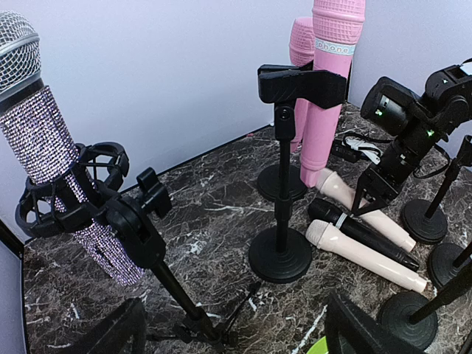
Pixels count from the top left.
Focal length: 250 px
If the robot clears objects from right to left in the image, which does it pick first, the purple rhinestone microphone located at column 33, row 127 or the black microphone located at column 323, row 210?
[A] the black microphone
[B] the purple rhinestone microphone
A
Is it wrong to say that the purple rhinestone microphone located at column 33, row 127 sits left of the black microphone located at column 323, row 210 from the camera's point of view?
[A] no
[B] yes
A
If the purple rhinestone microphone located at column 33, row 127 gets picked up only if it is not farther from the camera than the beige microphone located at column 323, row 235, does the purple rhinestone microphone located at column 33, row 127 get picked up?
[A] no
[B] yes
B
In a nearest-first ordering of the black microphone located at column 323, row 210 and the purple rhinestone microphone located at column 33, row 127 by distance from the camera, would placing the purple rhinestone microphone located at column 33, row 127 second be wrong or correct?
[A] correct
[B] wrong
B
